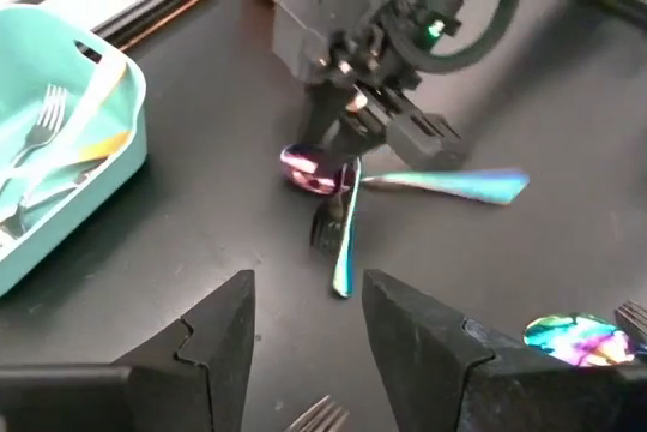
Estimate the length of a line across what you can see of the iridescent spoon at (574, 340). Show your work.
Real size ≈ 7.8 cm
Opposite edges: (524, 340), (629, 340)
Size in the image = 629 - 524 = 105 px
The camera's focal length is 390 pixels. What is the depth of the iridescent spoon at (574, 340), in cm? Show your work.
Depth = focal length · real size / size in the image = 390 · 7.8 / 105 = 29.0 cm
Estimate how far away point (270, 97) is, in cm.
37.4
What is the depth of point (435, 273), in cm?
30.8
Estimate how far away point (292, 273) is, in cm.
30.0
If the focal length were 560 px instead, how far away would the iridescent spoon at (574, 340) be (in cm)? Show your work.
Depth = focal length · real size / size in the image = 560 · 7.8 / 105 = 41.6 cm
